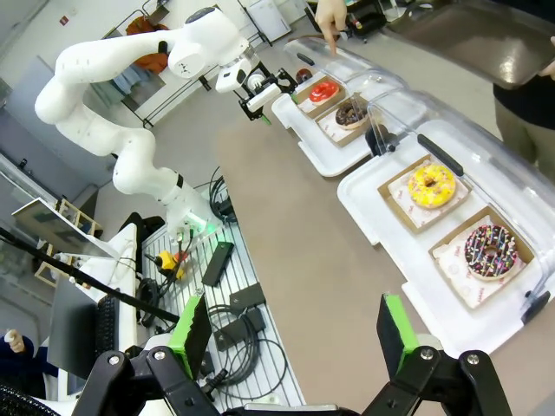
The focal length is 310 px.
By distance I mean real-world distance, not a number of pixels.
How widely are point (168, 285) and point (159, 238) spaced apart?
0.260m

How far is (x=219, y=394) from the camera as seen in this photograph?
0.713m

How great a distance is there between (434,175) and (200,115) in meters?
3.123

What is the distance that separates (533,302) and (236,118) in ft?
9.114

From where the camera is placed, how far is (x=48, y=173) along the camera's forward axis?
3.836 meters

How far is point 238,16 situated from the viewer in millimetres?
3338

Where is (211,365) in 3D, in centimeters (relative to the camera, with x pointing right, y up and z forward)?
(-18.3, -40.9, 78.2)

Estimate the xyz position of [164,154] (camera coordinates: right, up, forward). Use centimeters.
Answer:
(-123.3, 65.1, 323.0)

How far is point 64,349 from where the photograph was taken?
0.815 metres

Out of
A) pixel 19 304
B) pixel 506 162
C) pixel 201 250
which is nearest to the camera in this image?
pixel 506 162

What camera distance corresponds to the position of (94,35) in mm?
2954

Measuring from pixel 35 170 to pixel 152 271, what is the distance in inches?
160.61

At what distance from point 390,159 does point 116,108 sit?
4008 mm

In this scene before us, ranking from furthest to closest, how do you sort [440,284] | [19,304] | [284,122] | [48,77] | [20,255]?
[48,77]
[20,255]
[19,304]
[284,122]
[440,284]

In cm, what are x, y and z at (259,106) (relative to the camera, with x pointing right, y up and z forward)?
(-4.0, 23.3, 65.0)

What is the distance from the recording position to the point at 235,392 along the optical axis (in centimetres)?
70.4

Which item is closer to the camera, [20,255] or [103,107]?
[20,255]

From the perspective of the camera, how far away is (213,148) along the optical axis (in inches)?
107.25

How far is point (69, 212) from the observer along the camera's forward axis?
3215 mm

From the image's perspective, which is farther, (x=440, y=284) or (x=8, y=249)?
(x=8, y=249)

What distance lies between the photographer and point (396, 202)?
0.598 m

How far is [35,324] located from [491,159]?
3.590 metres
